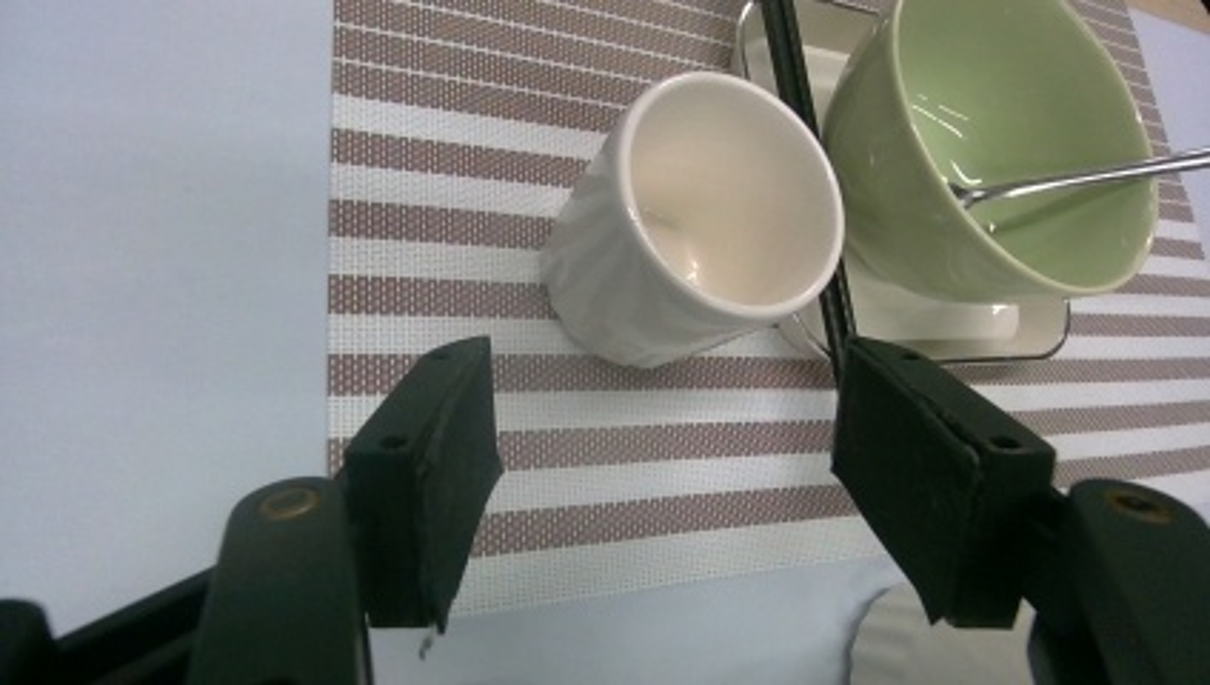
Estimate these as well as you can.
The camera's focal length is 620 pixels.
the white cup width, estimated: 2.3 in
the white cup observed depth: 7.9 in
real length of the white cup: 3.3 in
